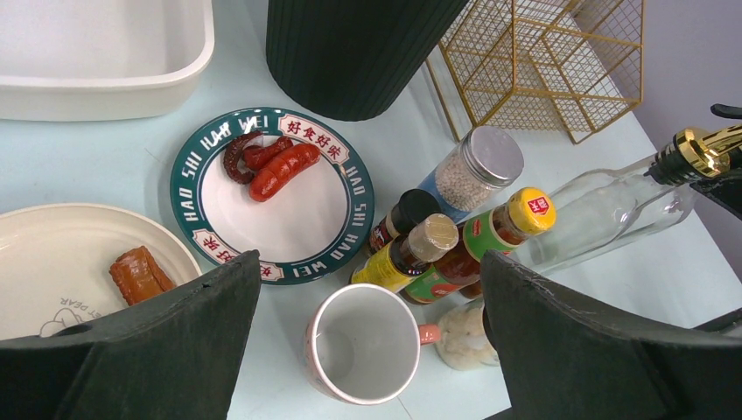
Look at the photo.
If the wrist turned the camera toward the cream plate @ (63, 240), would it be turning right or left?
left
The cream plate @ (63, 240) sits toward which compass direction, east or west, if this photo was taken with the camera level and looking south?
east
